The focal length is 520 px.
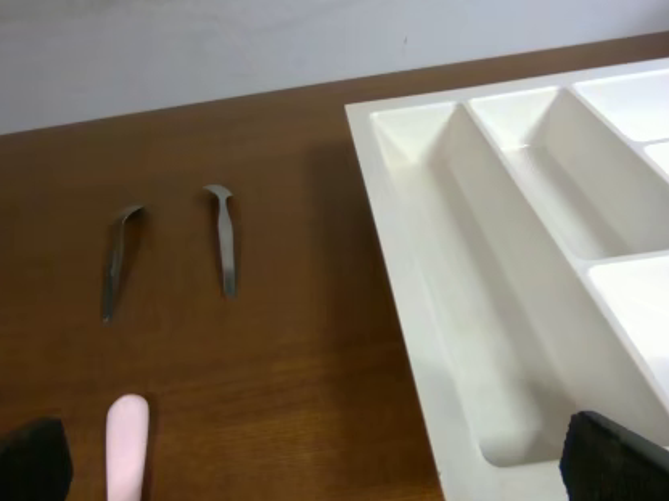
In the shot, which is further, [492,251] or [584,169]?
[584,169]

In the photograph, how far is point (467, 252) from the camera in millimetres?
352

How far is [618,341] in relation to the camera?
0.22 meters

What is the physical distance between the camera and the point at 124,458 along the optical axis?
0.825 ft

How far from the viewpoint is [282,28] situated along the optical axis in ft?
1.81

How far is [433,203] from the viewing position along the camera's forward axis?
39.8 cm

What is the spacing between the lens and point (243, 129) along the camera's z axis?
1.723 feet

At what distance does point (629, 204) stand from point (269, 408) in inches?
10.13

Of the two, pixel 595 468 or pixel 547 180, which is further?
pixel 547 180

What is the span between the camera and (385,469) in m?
0.24

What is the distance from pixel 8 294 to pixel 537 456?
356 mm

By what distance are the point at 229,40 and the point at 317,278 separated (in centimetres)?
33.4

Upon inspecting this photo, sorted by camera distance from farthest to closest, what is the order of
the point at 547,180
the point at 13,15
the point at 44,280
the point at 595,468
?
1. the point at 13,15
2. the point at 547,180
3. the point at 44,280
4. the point at 595,468

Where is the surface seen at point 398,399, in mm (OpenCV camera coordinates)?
(33, 77, 271)

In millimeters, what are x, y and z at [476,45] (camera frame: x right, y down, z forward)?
(159, -230, 591)

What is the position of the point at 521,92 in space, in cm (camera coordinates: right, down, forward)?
(14.6, -12.4, 41.2)

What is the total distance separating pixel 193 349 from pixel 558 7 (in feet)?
1.75

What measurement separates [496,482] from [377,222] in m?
0.16

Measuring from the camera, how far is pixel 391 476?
23.9 cm

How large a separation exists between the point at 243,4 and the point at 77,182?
0.804 feet

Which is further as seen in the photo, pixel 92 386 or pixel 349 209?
pixel 349 209

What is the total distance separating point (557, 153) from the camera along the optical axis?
0.42m

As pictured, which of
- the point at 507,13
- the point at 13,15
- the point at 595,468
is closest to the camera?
the point at 595,468
